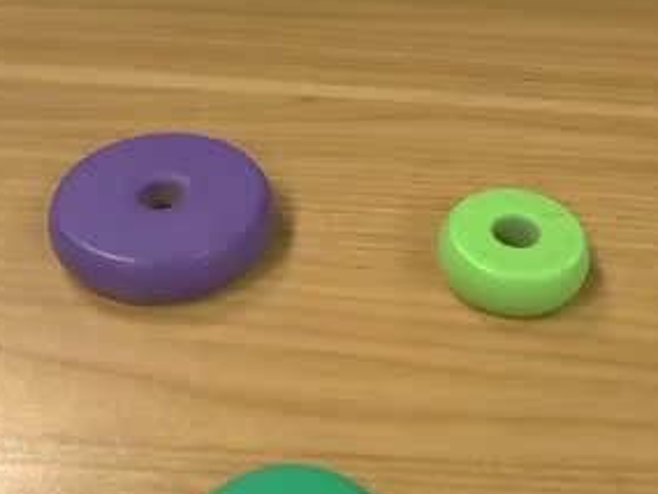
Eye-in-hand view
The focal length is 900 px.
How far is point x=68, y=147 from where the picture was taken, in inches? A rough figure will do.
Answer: approx. 15 inches
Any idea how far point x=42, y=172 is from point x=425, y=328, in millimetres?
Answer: approx. 166 millimetres
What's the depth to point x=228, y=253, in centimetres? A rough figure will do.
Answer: approx. 31 centimetres
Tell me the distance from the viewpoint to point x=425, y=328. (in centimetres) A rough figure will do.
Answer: approx. 30 centimetres
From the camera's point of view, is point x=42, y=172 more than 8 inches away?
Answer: yep
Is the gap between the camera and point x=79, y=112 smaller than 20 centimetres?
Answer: nope
